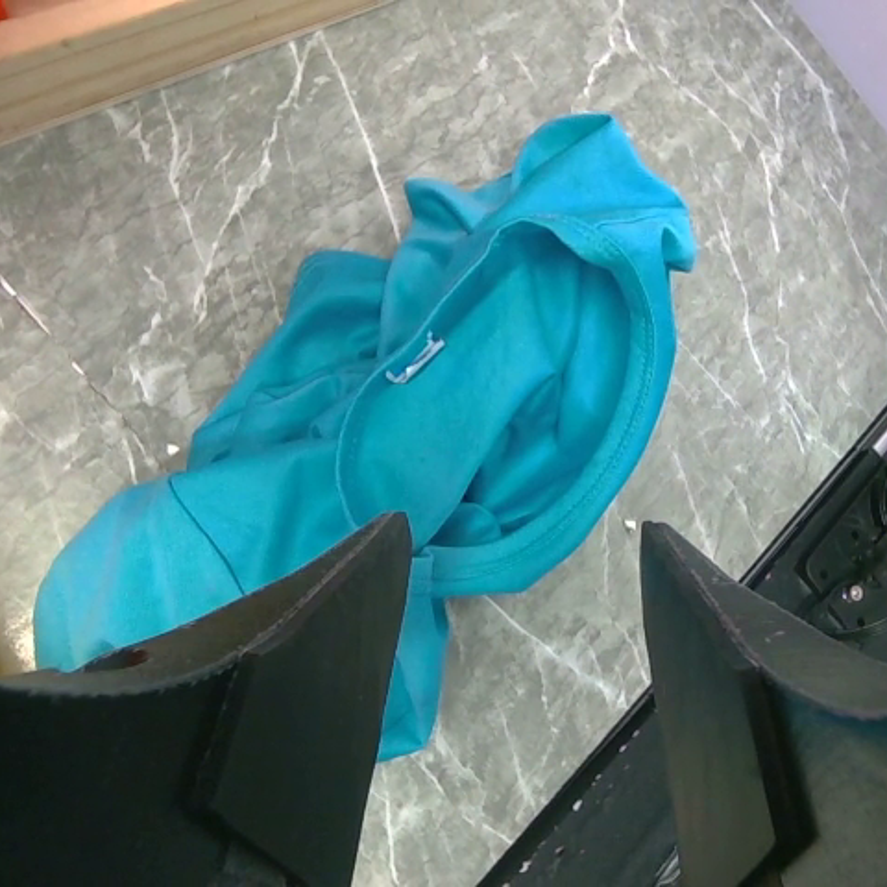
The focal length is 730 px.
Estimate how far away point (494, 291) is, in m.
0.326
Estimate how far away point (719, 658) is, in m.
0.081
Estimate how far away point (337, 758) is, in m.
0.103
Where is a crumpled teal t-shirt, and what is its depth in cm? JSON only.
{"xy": [503, 370], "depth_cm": 30.6}
